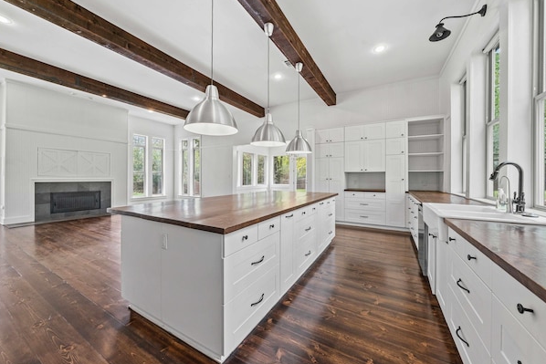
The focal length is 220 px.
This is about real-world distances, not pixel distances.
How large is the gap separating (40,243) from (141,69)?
3609mm

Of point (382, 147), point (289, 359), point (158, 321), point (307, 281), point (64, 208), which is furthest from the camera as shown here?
point (64, 208)

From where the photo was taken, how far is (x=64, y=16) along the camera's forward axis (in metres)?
2.62

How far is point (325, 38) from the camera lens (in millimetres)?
3392

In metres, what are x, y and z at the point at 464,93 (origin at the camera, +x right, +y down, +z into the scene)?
(3.24, -1.50, 3.82)

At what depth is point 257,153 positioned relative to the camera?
7.80 metres

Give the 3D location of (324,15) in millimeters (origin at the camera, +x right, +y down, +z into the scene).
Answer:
(663, -2135, 2893)

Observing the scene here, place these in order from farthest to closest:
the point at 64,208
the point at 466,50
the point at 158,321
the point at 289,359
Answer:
the point at 64,208, the point at 466,50, the point at 158,321, the point at 289,359

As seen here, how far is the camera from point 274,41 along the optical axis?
301 centimetres

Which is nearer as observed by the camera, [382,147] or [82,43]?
[82,43]

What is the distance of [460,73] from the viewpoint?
351 cm

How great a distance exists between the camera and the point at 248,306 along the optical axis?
161 cm

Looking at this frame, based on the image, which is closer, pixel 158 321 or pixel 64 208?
pixel 158 321

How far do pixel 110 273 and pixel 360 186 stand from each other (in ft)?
16.8

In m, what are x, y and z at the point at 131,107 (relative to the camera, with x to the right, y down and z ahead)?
(-4.27, -2.26, 6.72)

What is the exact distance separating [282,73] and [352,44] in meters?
1.44

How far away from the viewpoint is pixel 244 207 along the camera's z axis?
87.6 inches

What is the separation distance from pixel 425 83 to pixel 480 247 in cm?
495

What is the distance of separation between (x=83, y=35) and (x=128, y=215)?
9.08ft

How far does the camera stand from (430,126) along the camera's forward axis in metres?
4.79

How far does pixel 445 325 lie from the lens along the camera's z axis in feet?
5.85

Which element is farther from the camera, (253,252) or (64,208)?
(64,208)

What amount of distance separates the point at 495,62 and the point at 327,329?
3620mm
